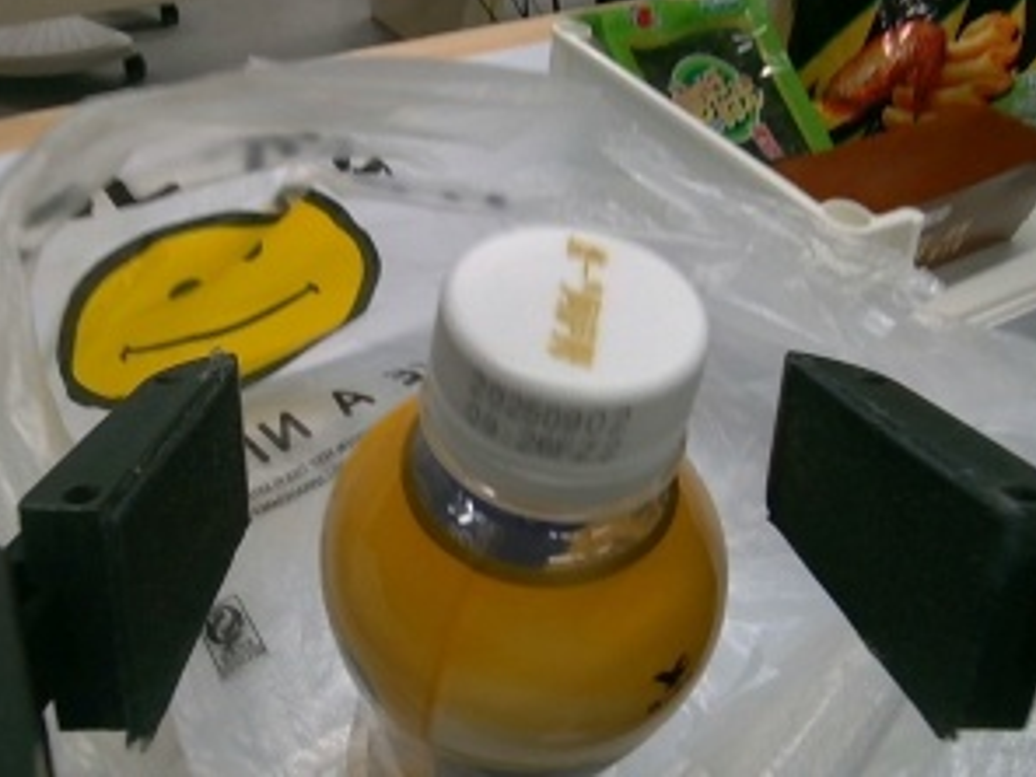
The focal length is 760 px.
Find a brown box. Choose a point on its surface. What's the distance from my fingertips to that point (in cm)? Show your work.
Where the fingertips would meet: pixel (496, 407), depth ≈ 11.4 cm
Brown box: pixel (967, 166), depth ≈ 33.7 cm
Ahead = object depth - fingertip depth = 33.7 - 11.4 = 22.3 cm
Right of the fingertips ≈ 23.0 cm
Down from the fingertips ≈ -9.3 cm
Total distance = sqrt(ahead^2 + right^2 + down^2) = sqrt(22.3^2 + 23.0^2 + (-9.3)^2) = 33.4 cm
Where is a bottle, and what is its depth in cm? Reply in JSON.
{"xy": [526, 544], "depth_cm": 8.9}
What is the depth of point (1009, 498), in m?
0.066
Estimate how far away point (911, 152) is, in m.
0.342
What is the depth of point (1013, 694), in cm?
6.9
